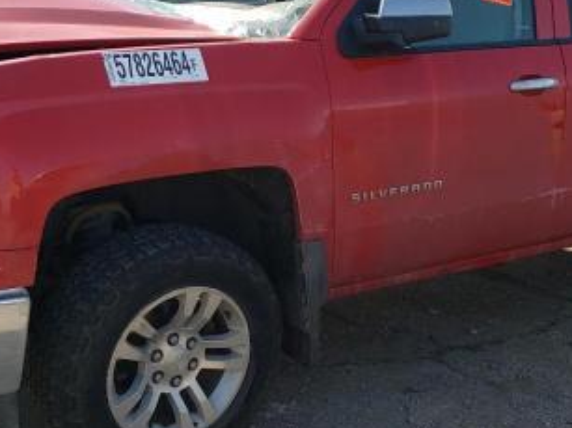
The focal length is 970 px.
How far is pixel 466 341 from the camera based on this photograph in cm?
465

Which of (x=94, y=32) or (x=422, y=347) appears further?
(x=422, y=347)

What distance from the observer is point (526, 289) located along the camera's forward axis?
5433 mm

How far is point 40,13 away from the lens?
3.29 metres

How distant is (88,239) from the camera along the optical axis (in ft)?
11.0

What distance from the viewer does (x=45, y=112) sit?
2.85 meters

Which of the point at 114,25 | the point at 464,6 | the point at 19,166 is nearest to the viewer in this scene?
the point at 19,166

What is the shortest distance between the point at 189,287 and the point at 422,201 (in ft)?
3.48

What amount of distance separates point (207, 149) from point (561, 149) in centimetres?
178

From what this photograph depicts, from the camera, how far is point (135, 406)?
3.24 metres

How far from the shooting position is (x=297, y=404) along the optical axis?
3963 millimetres

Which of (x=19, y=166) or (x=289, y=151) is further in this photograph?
(x=289, y=151)

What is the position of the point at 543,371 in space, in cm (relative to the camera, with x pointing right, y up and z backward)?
(115, -70, -432)

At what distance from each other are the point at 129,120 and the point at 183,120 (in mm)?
189

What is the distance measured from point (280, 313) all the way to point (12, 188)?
3.79 feet

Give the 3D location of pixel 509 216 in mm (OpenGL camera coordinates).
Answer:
(948, -12, -4106)

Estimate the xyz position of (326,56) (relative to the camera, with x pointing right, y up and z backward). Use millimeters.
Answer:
(146, 562, -3463)

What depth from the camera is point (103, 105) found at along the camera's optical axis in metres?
2.95

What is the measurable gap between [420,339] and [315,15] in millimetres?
1848

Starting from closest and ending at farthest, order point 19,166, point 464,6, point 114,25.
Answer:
1. point 19,166
2. point 114,25
3. point 464,6

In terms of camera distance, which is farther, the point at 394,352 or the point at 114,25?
the point at 394,352

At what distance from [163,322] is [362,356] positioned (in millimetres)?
1426

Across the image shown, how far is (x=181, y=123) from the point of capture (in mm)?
3092
